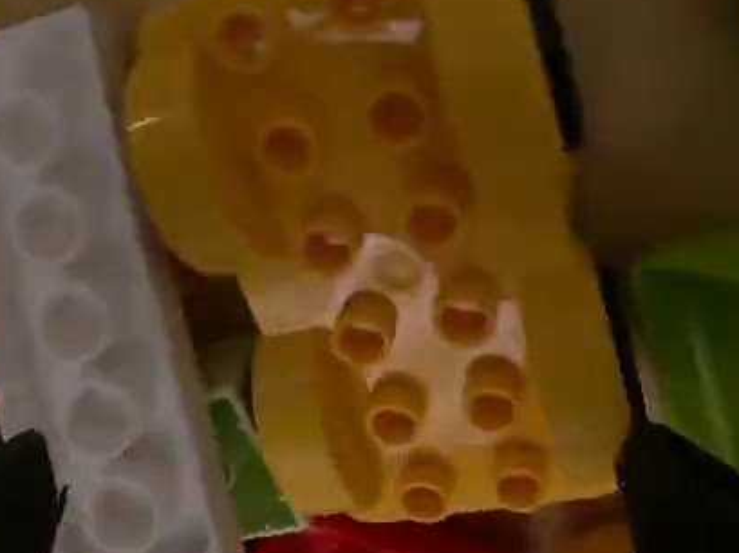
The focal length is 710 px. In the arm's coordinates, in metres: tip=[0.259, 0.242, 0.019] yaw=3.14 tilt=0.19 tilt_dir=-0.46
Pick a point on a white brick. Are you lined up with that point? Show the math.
White brick: at (74, 322)
Going straight down, the gripper lands at: (361, 390)
Offset right in the image: about -0.048 m
Offset up in the image: about 0.008 m
Image right, in the arm's axes = (cos(yaw), sin(yaw)) = (cos(3.14), sin(3.14)) = (-1.000, 0.002)
Image up, in the arm's axes = (-sin(yaw), cos(yaw)) = (-0.002, -1.000)
Move = offset right * image right + offset up * image up = -0.048 * (-1.000, 0.002) + 0.008 * (-0.002, -1.000) = (0.048, -0.008) m
Goal = tip + move = (0.259, 0.242) + (0.048, -0.008) = (0.307, 0.234) m
Distance to move = sqrt(0.048^2 + (-0.008)^2) = 0.049 m
Lined up (within 0.02 m)? 0.049 >= 0.02, so no
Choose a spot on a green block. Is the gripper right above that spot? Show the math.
Green block: at (246, 465)
Going straight down, the gripper lands at: (361, 390)
Offset right in the image: about -0.019 m
Offset up in the image: about -0.015 m
Image right, in the arm's axes = (cos(yaw), sin(yaw)) = (cos(3.14), sin(3.14)) = (-1.000, 0.002)
Image up, in the arm's axes = (-sin(yaw), cos(yaw)) = (-0.002, -1.000)
Move = offset right * image right + offset up * image up = -0.019 * (-1.000, 0.002) + (-0.015) * (-0.002, -1.000) = (0.019, 0.015) m
Goal = tip + move = (0.259, 0.242) + (0.019, 0.015) = (0.278, 0.257) m
Distance to move = sqrt(0.019^2 + 0.015^2) = 0.024 m
Lined up (within 0.02 m)? 0.024 >= 0.02, so no
